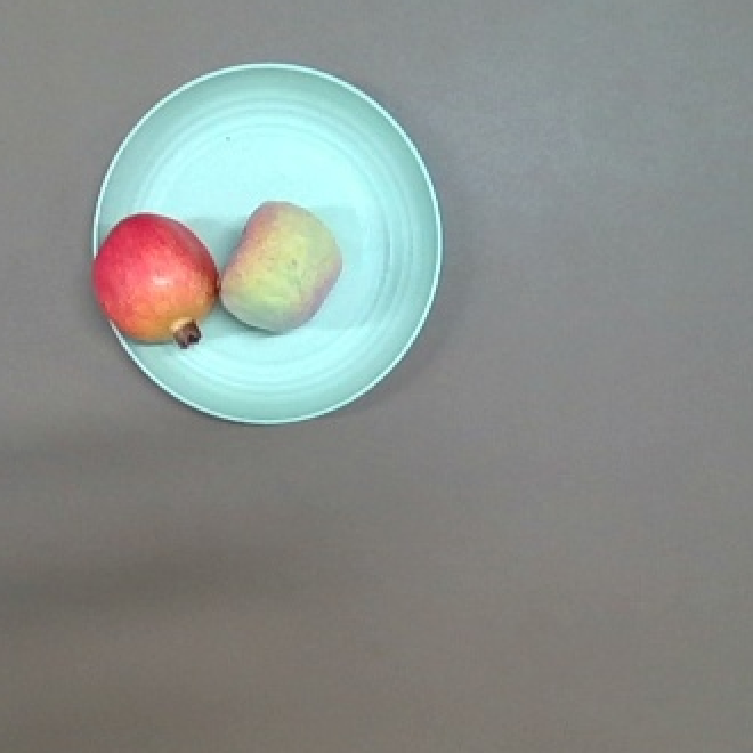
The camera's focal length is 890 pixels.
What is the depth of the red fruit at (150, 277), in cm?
52.8
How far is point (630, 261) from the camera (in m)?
0.576
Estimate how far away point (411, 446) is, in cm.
61.3
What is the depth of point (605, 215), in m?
0.570
